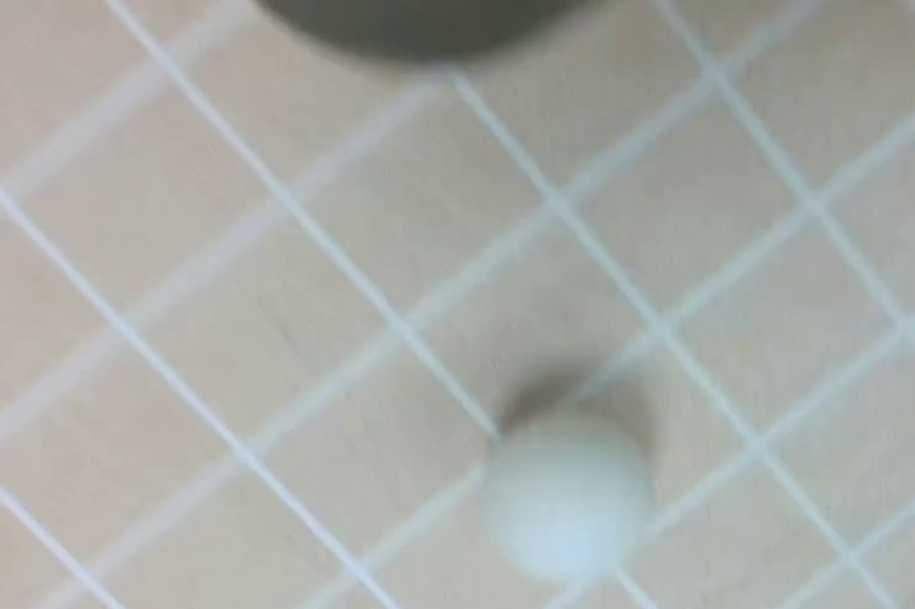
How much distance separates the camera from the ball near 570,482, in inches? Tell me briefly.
The depth at the ball near 570,482 is 8.6 inches.
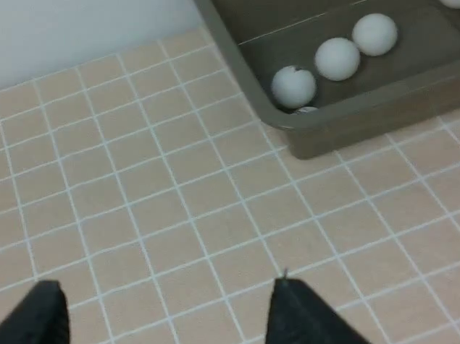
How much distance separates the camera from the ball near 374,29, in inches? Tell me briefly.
The depth at the ball near 374,29 is 23.5 inches.
